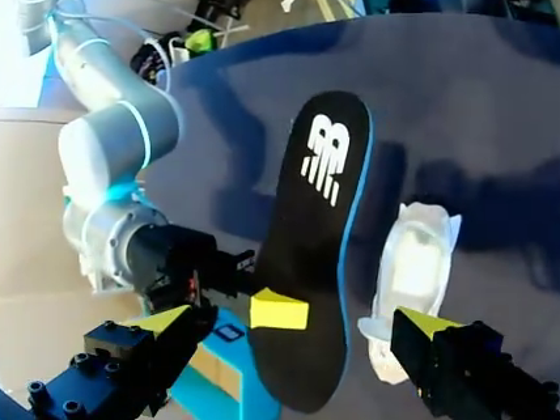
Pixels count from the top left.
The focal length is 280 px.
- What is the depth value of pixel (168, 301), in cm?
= 19.1
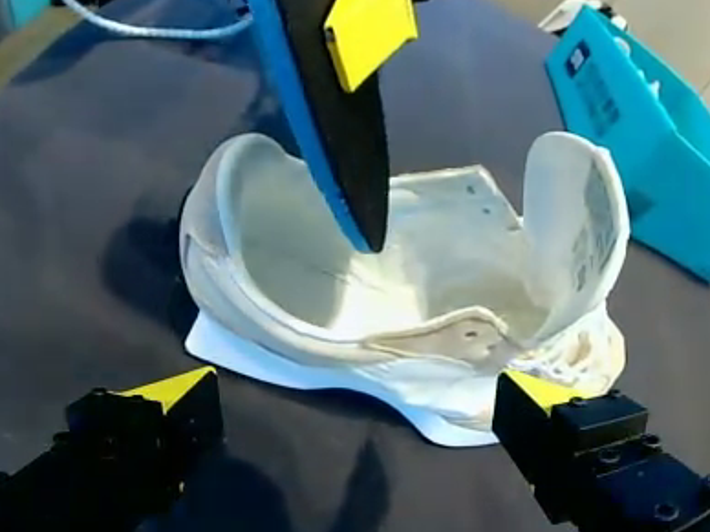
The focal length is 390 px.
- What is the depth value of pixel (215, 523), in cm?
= 16.2
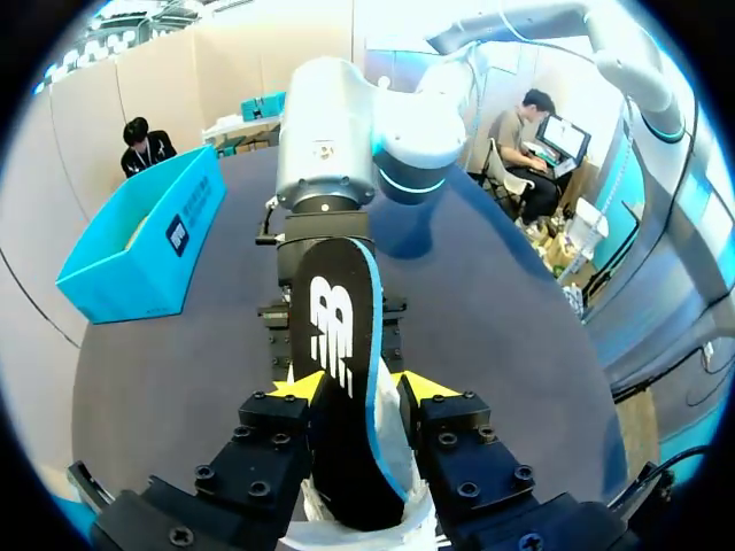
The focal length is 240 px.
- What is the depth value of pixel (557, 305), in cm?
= 31.6
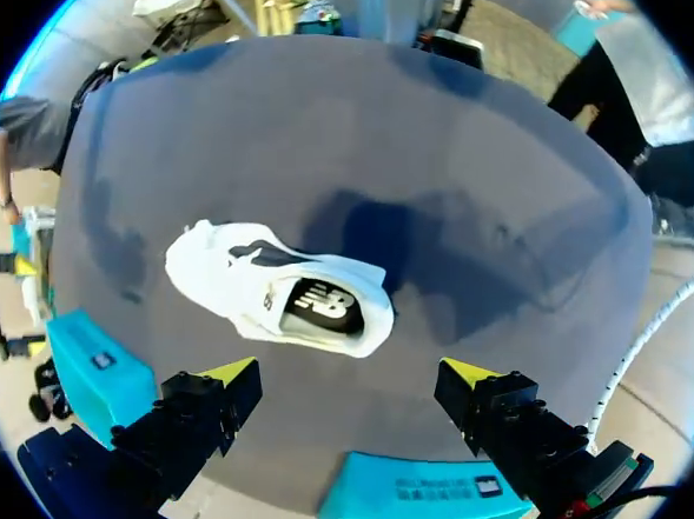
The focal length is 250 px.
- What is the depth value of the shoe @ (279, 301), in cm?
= 19.9
